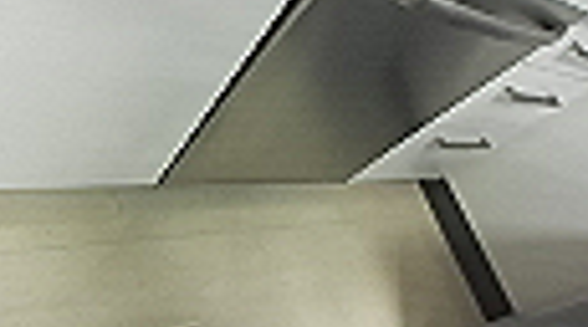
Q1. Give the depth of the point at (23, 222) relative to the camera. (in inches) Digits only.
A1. 37.1

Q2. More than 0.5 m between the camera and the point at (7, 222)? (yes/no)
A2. Yes.

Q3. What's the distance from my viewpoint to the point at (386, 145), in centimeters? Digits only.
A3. 127.8

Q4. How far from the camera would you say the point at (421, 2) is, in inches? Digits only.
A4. 25.0

